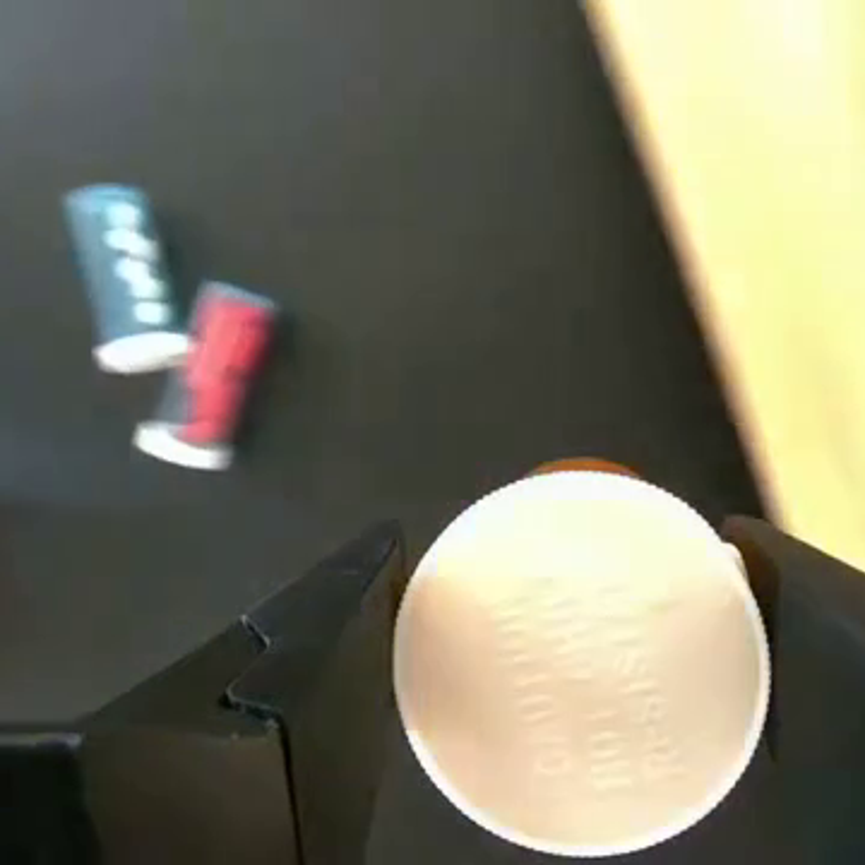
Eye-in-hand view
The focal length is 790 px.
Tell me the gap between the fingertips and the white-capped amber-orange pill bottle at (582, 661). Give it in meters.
0.020 meters.
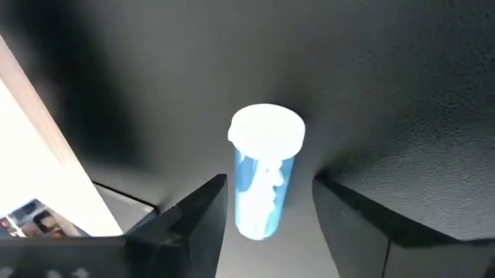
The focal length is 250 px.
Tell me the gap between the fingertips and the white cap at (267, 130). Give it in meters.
0.030 meters.
